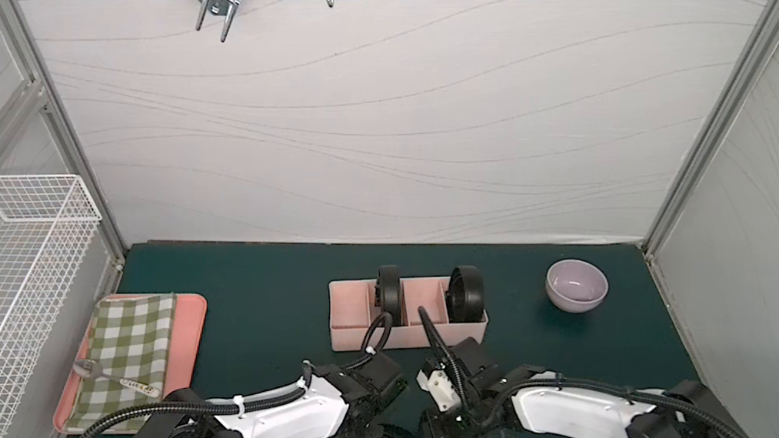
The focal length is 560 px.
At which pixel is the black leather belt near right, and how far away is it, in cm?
(387, 294), 98.5 cm
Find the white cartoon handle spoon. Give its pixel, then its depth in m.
(87, 368), 1.001 m
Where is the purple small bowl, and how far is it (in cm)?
(572, 285), 113.8 cm
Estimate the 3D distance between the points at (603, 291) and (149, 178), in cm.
91.9
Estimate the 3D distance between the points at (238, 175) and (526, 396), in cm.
73.3
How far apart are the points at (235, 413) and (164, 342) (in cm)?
58.7
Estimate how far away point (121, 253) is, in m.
1.242
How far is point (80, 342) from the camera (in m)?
1.062
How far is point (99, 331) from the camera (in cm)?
108.2
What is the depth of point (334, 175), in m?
1.125
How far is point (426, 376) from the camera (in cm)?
89.8
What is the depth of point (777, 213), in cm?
90.9
